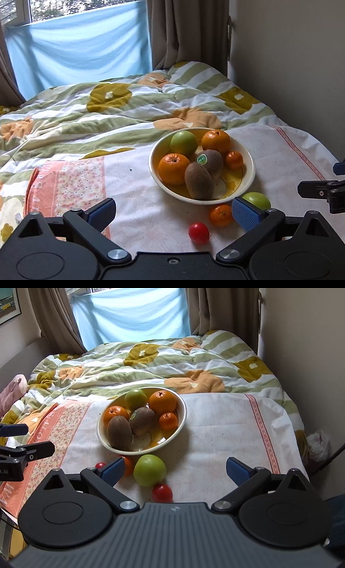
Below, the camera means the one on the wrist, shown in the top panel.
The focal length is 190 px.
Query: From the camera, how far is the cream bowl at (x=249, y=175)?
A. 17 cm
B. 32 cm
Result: B
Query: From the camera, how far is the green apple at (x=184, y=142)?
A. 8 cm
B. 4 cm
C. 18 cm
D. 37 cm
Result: D
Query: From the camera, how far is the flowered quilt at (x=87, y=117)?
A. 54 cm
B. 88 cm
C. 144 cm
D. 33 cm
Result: B
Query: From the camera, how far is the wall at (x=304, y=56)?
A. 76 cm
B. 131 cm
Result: A
